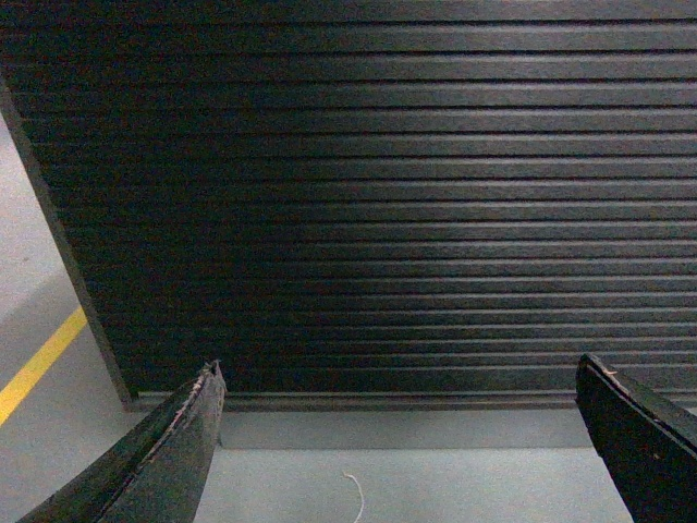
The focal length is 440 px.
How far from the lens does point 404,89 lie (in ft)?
1.28

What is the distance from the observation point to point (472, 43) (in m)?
0.37

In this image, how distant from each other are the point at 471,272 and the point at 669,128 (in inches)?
9.06

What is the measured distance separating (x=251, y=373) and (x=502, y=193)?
37.5 centimetres

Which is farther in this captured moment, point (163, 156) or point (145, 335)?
point (145, 335)

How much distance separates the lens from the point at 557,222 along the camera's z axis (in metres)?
0.46

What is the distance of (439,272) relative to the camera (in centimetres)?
48.7

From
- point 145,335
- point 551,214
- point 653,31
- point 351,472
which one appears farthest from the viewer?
point 351,472

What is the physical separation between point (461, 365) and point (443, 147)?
0.28 metres

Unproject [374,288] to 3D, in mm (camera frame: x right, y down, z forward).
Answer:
(17, 22, 497)

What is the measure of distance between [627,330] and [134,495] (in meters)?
0.59

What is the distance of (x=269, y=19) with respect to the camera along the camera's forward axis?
0.36 m

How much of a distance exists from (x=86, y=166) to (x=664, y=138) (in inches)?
22.06

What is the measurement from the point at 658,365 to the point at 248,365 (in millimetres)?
526

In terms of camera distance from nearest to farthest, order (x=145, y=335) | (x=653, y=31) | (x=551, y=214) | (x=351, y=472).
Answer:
(x=653, y=31) → (x=551, y=214) → (x=145, y=335) → (x=351, y=472)

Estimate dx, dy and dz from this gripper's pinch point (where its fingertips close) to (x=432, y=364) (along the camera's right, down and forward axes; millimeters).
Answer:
(85, 99, 457)

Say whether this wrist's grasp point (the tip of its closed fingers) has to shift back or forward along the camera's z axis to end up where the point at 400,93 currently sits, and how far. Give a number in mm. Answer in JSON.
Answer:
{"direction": "forward", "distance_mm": 290}

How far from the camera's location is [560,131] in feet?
1.35

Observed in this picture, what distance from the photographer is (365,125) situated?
1.327 feet

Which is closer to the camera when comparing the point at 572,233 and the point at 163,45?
the point at 163,45

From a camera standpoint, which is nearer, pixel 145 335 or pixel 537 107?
pixel 537 107

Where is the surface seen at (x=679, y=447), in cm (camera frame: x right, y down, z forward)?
(5.2, 2.9, 7.0)

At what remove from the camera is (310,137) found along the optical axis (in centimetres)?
41.0

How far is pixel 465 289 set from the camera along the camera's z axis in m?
0.50

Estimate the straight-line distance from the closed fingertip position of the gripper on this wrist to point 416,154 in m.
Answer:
0.35

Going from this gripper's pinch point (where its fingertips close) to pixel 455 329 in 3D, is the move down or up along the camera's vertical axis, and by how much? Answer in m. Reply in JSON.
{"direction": "down", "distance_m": 0.051}

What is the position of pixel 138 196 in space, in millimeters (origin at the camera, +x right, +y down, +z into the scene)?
(-225, -74, 442)
